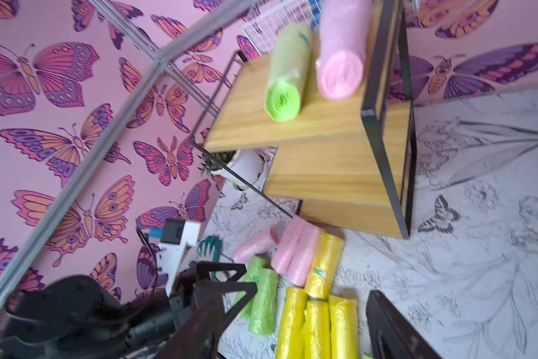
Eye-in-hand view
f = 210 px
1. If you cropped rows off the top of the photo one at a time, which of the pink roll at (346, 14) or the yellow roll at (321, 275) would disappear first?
the pink roll
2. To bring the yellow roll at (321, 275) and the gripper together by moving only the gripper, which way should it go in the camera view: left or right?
right
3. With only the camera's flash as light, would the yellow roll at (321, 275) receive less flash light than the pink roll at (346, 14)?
yes
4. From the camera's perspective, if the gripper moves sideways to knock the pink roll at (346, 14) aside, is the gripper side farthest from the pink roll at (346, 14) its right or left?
left
